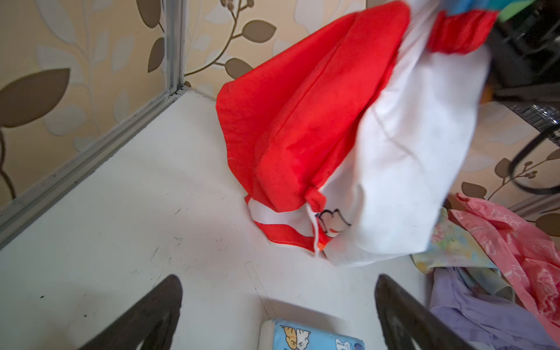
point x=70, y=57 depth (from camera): 28.8 centimetres.
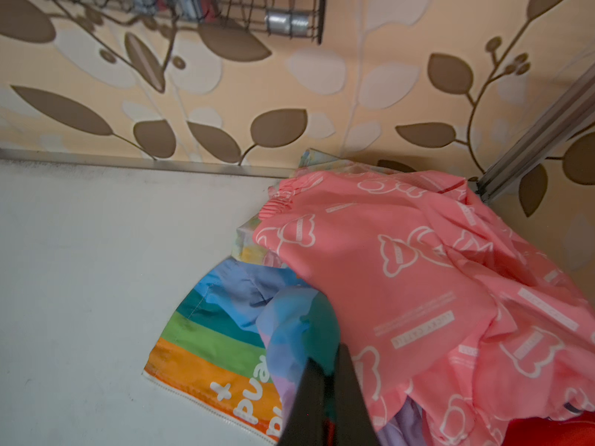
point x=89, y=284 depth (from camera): 39.2 centimetres.
